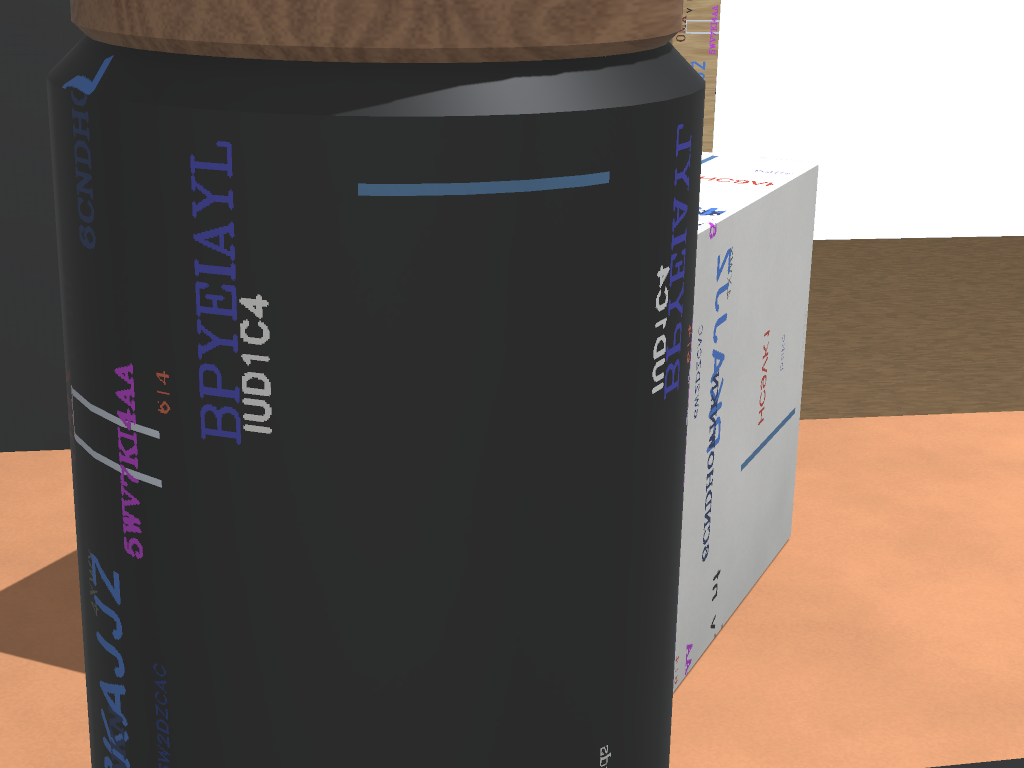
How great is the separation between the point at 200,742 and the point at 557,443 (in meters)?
0.06

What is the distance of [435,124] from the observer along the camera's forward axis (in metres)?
0.18

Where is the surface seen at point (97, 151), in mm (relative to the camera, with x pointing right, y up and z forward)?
(-49, 27, 189)

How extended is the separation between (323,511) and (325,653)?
18 mm

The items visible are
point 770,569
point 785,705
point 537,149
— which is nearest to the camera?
point 537,149

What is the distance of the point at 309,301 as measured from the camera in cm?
18.1

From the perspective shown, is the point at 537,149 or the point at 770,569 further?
the point at 770,569

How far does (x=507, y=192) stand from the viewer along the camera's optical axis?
180mm

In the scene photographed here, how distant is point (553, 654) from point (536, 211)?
0.186 ft

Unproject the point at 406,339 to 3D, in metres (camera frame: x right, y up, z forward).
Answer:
(-0.012, 0.005, 0.182)

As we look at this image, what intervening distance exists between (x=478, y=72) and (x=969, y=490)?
0.28 m

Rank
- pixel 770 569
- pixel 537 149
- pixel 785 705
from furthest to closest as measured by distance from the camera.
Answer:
pixel 770 569 → pixel 785 705 → pixel 537 149

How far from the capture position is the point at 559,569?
19.8 cm

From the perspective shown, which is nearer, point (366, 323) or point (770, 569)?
point (366, 323)

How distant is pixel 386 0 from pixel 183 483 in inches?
2.45

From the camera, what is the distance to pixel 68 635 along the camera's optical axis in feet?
1.08

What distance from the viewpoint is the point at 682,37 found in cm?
219.1

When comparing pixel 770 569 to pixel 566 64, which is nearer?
pixel 566 64

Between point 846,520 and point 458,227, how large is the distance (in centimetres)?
24.1

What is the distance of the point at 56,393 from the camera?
187.8 centimetres

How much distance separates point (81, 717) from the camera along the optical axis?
0.973 ft

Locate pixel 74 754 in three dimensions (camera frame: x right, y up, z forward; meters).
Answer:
(-0.077, -0.066, 0.284)

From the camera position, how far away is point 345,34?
0.575 ft
